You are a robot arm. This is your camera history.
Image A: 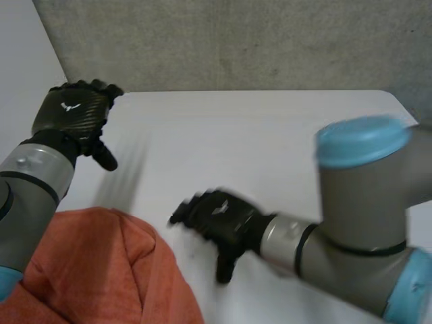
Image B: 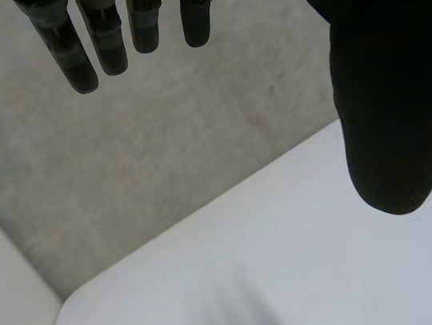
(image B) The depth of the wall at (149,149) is seventy centimetres.
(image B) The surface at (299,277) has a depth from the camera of thirty-eight centimetres.
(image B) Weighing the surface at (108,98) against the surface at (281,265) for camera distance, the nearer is the surface at (281,265).
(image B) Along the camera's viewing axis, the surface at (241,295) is forty centimetres out.
